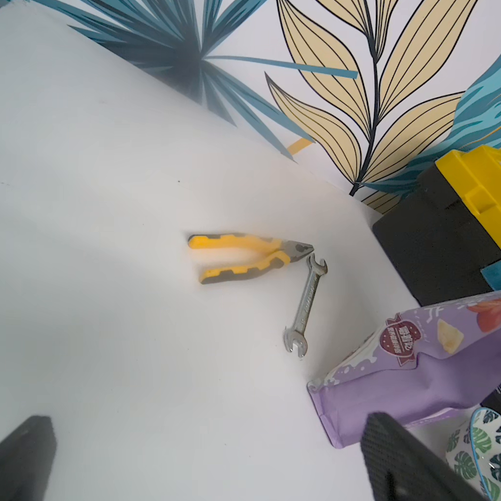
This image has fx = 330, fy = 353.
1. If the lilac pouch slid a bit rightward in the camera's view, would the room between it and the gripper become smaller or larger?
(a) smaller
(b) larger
b
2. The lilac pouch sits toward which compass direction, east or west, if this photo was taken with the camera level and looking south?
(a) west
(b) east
a
